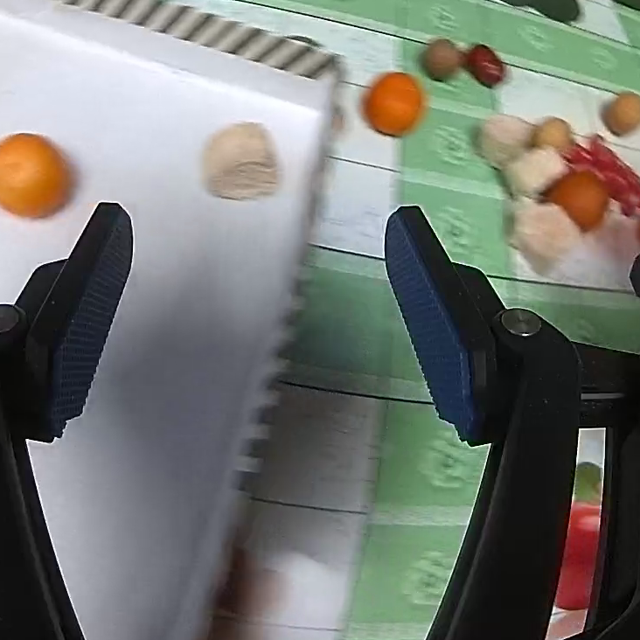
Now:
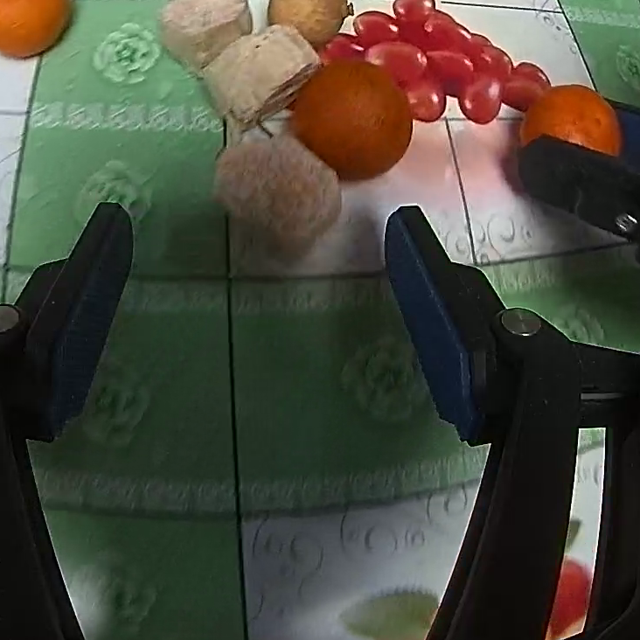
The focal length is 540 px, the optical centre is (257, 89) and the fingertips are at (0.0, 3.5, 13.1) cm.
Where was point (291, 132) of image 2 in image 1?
[554, 204]
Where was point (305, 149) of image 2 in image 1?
[564, 213]
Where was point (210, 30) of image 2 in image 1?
[516, 143]
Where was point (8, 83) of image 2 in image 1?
[380, 149]
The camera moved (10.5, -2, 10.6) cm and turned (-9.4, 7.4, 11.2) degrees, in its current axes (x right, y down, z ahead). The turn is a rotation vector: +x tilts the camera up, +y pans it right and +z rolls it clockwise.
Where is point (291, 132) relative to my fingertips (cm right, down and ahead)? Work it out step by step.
Match in image 1: (554, 204)
Lens distortion: too large to triangulate
Estimated depth ≈ 13.4 cm
Right of the camera = (x - centre x) · depth / focal length = (291 - 257) · 13.4 / 540 = 0.8 cm
Down from the camera = (y - centre y) · depth / focal length = (132 - 89) · 13.4 / 540 = 1.1 cm
From the fingertips = (right, down, depth) - fingertips = (0.8, 1.1, 13.4) - (0.0, 3.5, 13.1) = (0.8, -2.4, 0.3) cm
Would closing now pinch that exact spot? no
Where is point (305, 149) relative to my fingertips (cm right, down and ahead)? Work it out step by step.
Match in image 1: (564, 213)
Lens distortion: too large to triangulate
Estimated depth ≈ 12.8 cm
Right of the camera = (x - centre x) · depth / focal length = (305 - 257) · 12.8 / 540 = 1.1 cm
Down from the camera = (y - centre y) · depth / focal length = (149 - 89) · 12.8 / 540 = 1.4 cm
From the fingertips = (right, down, depth) - fingertips = (1.1, 1.4, 12.8) - (0.0, 3.5, 13.1) = (1.1, -2.1, -0.3) cm
Would closing now pinch that exact spot? no
